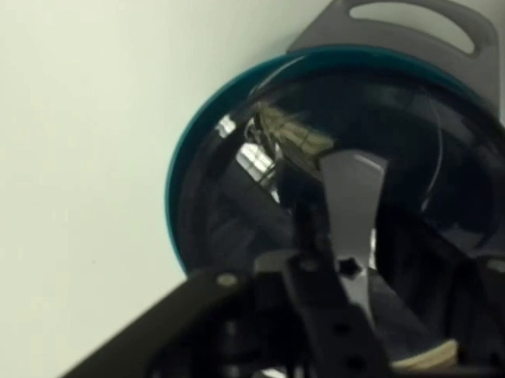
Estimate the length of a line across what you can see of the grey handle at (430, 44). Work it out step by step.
Physical size ≈ 5.2 cm
Edge pixels: (322, 11), (498, 65)
Size in pixels = √((498 − 322)² + (65 − 11)²) = 184 px
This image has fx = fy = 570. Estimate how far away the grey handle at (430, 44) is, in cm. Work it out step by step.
Depth = focal length × physical size / size in pixels = 570 × 5.2 / 184 = 16.1 cm
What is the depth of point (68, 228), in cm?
30.3
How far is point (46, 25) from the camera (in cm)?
26.5
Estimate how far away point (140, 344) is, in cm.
10.0
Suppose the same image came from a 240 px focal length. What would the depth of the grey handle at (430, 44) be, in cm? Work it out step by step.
Depth = focal length × physical size / size in pixels = 240 × 5.2 / 184 = 6.8 cm
